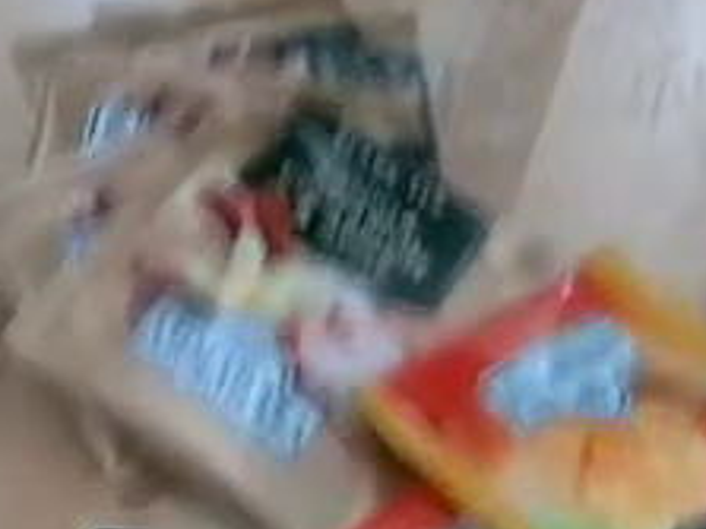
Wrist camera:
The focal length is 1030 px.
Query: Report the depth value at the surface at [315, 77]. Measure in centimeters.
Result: 22.0 cm.
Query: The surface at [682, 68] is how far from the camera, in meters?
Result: 0.278 m.
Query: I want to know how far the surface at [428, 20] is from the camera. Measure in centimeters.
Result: 28.1 cm.
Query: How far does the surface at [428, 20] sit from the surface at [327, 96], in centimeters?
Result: 7.6 cm.
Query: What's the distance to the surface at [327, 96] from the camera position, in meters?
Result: 0.215 m.
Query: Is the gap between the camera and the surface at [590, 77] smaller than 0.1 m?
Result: Nope.
